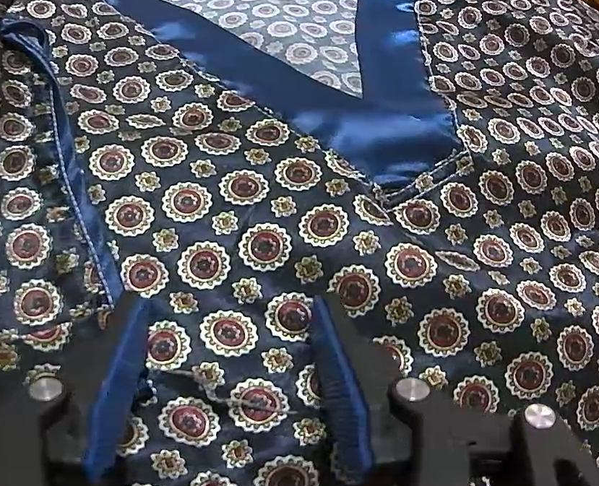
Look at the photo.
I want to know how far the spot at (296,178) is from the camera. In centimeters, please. 14.9
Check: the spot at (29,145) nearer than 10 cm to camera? No
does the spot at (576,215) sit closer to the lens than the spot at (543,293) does No
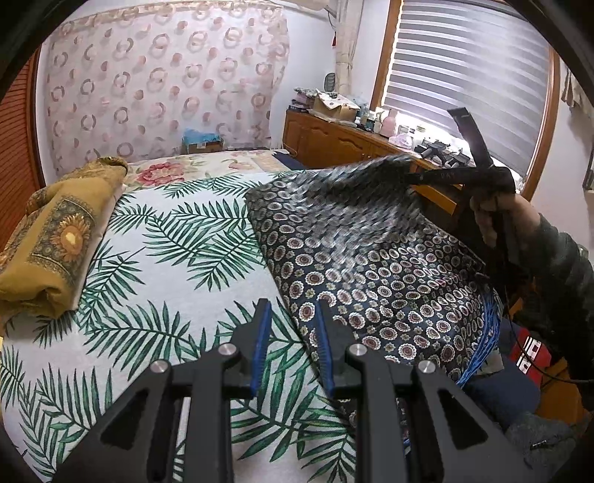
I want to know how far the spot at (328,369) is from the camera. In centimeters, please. 7.3
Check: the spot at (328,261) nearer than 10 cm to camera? No
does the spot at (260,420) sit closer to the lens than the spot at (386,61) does Yes
